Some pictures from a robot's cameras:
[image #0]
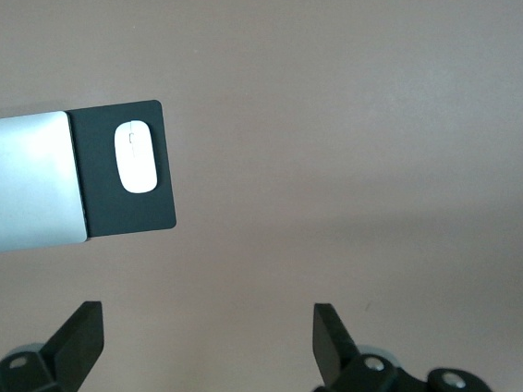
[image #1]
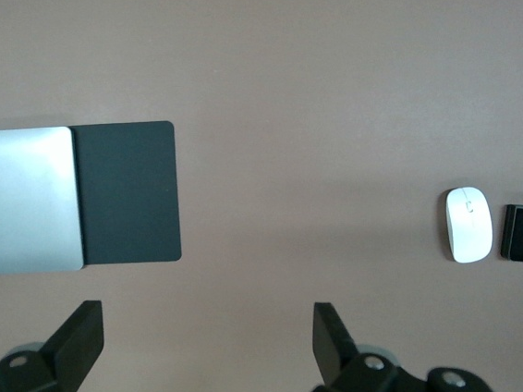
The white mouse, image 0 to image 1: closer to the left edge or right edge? Right edge.
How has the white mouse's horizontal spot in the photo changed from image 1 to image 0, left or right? Left.
